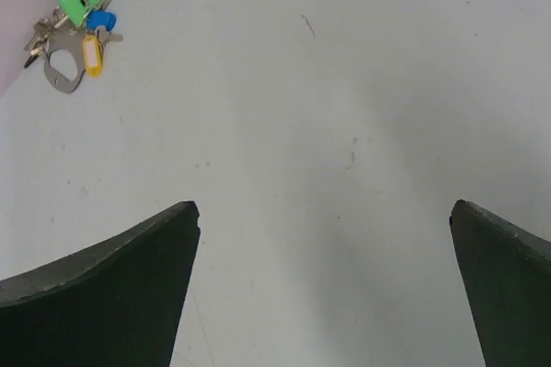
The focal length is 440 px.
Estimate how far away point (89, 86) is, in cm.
50.9
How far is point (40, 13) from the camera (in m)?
0.585
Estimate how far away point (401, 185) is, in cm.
26.4
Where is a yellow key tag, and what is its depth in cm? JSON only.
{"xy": [90, 42], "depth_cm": 50.1}
